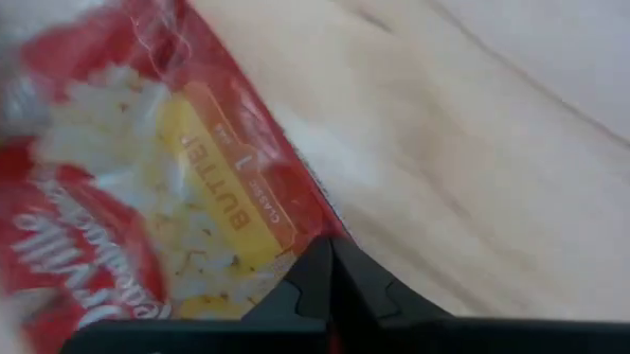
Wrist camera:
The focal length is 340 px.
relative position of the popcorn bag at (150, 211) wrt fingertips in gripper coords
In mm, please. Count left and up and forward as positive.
[+62, +6, +16]
